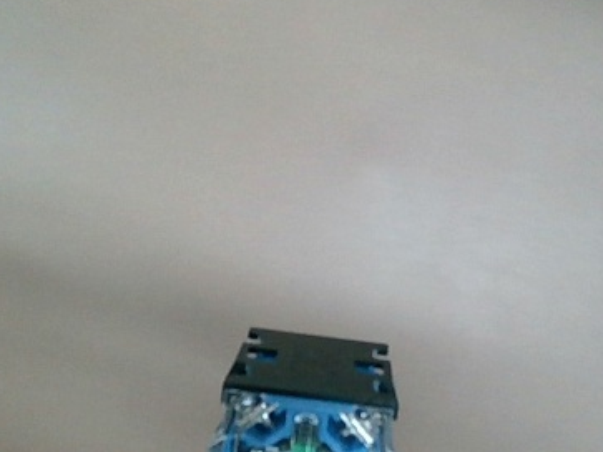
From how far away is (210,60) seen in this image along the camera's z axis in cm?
44.3

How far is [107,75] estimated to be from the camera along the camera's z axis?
1.483 feet

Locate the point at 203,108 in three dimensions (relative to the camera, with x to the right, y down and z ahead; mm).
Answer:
(-64, -77, 441)

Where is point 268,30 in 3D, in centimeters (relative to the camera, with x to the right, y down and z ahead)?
(-2.1, -12.9, 43.9)

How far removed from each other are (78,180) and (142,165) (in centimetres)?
4.5

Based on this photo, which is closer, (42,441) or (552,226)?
(552,226)

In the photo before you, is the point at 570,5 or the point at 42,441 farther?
the point at 42,441

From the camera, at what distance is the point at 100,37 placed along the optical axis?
1.491ft

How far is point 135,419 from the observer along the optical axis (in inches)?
17.04

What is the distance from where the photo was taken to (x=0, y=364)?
17.64 inches

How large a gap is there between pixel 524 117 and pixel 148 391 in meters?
0.306

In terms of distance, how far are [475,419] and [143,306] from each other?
0.232 m

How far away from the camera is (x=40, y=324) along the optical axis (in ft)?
1.464

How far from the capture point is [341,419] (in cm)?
12.7

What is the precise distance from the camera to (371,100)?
426mm

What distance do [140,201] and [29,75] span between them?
0.117 m

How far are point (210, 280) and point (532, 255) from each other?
0.212 meters

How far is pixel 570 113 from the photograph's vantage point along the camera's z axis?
0.407 m

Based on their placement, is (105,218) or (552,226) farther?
(105,218)

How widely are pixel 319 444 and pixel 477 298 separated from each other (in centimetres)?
30.2

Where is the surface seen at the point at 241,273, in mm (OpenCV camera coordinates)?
(-39, 32, 430)
